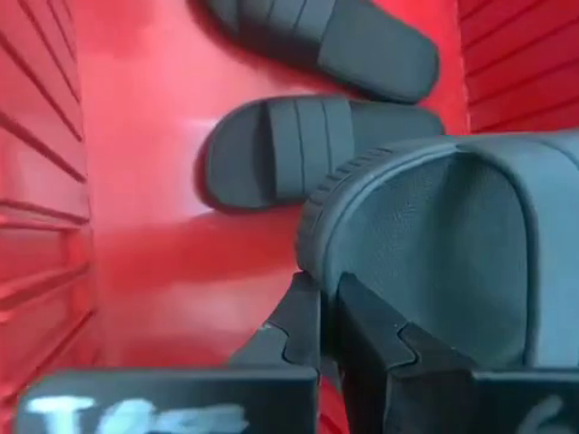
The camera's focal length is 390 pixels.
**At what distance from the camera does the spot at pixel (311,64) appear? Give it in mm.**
353mm

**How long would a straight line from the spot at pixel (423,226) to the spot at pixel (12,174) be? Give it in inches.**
5.9in

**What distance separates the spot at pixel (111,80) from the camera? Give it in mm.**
316mm

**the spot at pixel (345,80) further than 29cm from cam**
yes

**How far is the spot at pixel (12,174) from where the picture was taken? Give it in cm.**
14.4cm

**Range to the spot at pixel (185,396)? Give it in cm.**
3.6cm

